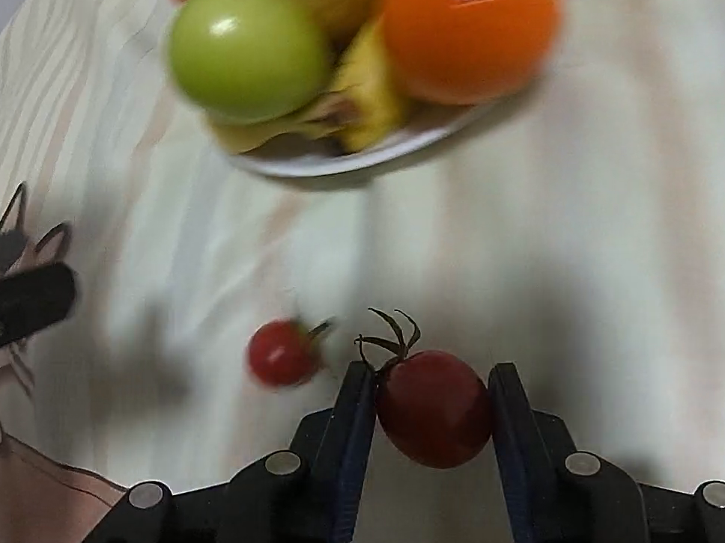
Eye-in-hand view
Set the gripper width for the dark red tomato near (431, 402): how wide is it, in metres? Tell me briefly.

The true width of the dark red tomato near (431, 402) is 0.026 m.

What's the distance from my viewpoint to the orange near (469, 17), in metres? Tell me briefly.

The orange near (469, 17) appears at a camera distance of 0.121 m.

